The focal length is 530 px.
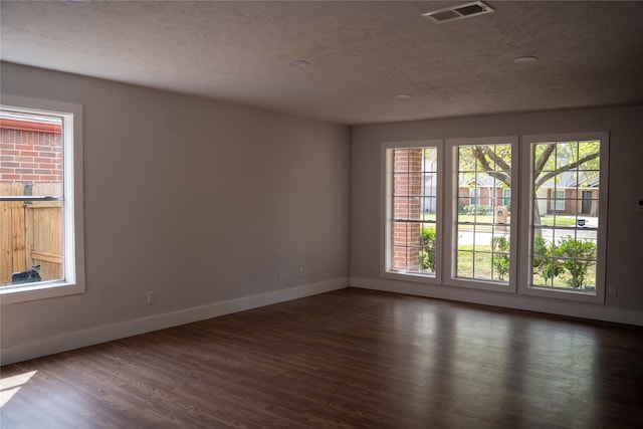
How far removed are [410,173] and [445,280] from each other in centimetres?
163

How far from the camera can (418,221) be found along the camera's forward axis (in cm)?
757

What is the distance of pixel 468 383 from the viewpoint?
397 cm

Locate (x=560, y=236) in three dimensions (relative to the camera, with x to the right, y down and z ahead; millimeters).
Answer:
(2934, 272, 6465)

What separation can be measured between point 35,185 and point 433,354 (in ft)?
12.4

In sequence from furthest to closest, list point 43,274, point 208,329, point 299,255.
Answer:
point 299,255 > point 208,329 > point 43,274

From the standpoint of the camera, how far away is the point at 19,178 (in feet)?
14.6

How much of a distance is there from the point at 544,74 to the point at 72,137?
413 centimetres

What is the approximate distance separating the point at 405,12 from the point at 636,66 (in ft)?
7.65

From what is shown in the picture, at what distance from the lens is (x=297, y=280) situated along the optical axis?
7172mm

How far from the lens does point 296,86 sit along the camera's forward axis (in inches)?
200

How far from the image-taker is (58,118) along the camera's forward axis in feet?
15.3

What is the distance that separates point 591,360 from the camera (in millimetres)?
4586

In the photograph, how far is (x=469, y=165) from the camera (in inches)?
280

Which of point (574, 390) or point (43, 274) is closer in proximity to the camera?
point (574, 390)

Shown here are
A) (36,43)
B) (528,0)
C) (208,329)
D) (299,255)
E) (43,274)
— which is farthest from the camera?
(299,255)

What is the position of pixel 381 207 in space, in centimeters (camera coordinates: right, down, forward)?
(89, -10, 780)

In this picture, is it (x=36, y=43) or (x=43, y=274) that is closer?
(x=36, y=43)

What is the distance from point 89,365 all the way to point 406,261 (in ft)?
15.5

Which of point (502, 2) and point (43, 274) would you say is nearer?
point (502, 2)

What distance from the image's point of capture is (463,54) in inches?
153

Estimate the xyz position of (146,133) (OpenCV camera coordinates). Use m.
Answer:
(-1.75, -0.81, 5.25)

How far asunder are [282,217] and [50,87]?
322cm
